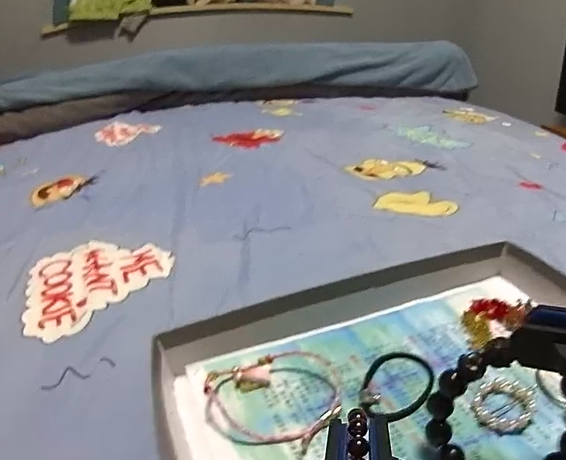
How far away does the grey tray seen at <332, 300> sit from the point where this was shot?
Around 29.7 centimetres.
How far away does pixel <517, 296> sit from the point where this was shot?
Around 32.0 centimetres.
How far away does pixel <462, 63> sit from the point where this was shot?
Around 123.9 centimetres.
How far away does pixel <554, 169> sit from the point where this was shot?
Around 67.1 centimetres.
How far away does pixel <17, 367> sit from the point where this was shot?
Around 27.5 centimetres.
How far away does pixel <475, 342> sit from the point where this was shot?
Around 27.5 centimetres.
